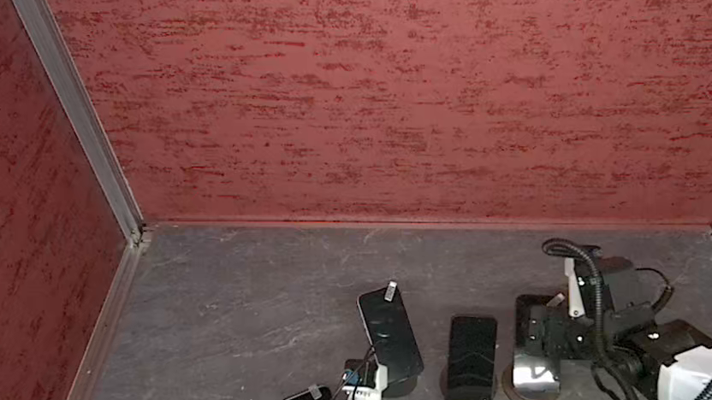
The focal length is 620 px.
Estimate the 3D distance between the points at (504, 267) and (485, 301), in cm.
9.7
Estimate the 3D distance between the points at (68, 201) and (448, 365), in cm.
69.2
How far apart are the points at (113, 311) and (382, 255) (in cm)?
51.4
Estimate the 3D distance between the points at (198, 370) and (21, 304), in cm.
27.3
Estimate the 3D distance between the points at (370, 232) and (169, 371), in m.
0.45
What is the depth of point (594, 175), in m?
1.17
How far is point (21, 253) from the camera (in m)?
0.92
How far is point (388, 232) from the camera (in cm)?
123.3
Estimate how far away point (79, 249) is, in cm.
107.8
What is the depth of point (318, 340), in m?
1.07
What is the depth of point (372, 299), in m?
0.96
